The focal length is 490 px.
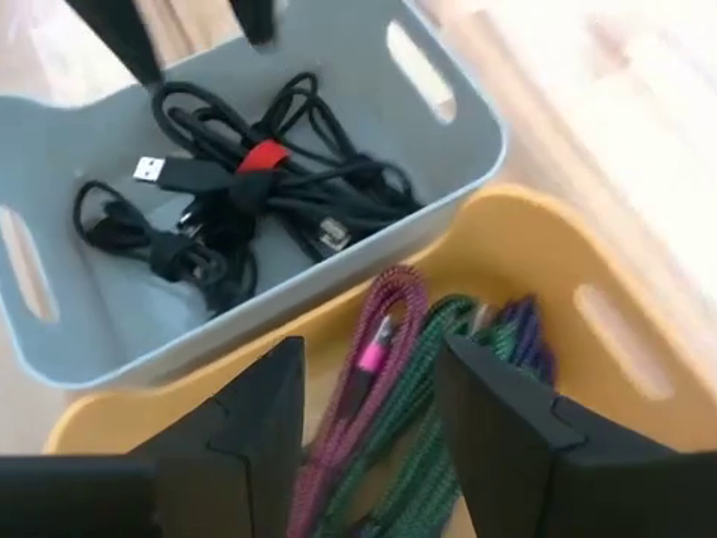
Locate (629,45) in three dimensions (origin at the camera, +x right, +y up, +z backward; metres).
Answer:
(0.167, 0.138, -0.308)

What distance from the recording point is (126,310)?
0.24 m

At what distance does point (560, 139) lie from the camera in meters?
0.28

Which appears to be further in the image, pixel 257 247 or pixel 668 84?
pixel 668 84

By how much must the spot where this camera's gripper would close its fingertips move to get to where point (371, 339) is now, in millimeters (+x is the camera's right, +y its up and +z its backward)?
(1, -8, -78)

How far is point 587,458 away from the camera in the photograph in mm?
60

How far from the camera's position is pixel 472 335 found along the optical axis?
7.79 inches

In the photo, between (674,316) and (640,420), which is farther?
(674,316)

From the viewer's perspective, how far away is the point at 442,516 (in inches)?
6.86

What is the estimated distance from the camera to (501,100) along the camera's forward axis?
0.959ft

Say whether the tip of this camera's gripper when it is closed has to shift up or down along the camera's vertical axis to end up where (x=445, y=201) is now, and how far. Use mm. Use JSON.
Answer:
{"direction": "up", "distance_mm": 44}

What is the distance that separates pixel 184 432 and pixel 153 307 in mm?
195

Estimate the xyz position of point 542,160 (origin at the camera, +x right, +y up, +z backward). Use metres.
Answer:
(0.103, 0.061, -0.278)

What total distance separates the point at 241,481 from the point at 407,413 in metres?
0.14

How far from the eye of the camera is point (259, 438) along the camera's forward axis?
0.06 m

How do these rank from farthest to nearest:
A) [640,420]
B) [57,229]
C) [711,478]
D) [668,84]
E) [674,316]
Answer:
[668,84] > [674,316] > [57,229] > [640,420] > [711,478]

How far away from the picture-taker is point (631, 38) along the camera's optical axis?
1.017ft

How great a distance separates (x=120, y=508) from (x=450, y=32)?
1.087 feet

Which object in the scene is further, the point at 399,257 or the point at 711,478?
the point at 399,257

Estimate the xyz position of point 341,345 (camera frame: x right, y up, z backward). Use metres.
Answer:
(-0.008, -0.036, -0.225)

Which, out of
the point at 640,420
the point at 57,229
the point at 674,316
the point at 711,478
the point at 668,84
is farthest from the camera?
the point at 668,84

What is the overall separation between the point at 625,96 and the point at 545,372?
0.601 ft

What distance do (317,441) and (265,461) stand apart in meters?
0.13

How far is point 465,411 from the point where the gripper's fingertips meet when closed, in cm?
2.6

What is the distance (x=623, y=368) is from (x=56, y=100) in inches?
13.14

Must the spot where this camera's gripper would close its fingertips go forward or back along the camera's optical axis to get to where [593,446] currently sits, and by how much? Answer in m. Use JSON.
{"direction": "back", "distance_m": 0.047}

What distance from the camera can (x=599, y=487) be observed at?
55mm
